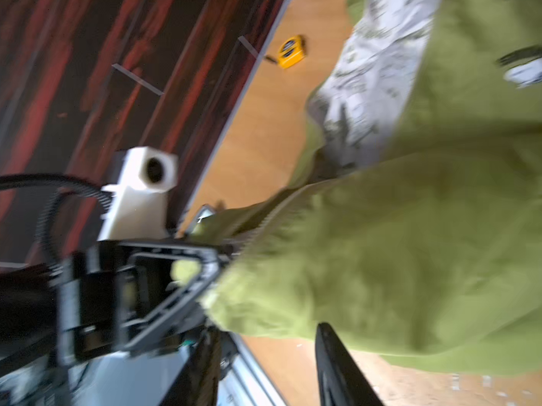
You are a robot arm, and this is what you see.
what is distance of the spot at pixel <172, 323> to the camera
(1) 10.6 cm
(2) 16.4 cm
2
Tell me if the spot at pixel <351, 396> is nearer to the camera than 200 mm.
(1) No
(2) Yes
2
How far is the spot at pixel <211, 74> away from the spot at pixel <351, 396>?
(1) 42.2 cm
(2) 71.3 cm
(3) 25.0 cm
2
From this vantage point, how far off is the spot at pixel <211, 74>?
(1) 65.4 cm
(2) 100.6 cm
1
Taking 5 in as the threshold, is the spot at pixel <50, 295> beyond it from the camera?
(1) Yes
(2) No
1
